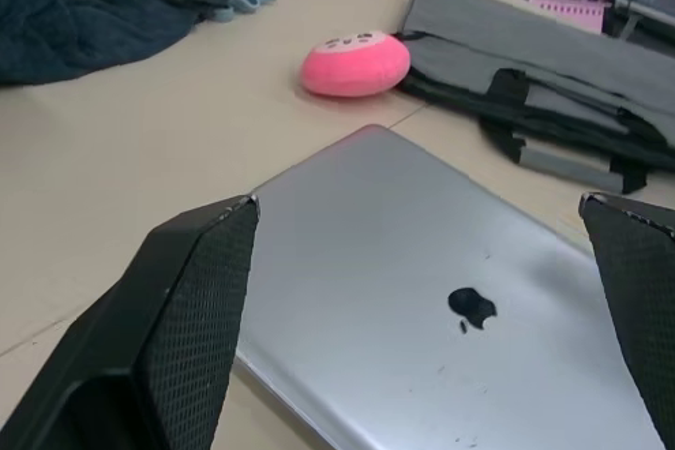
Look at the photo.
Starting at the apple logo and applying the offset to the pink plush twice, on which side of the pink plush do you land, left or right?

left

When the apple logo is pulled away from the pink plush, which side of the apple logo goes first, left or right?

right

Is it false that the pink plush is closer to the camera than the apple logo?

yes

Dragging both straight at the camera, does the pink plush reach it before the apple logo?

no

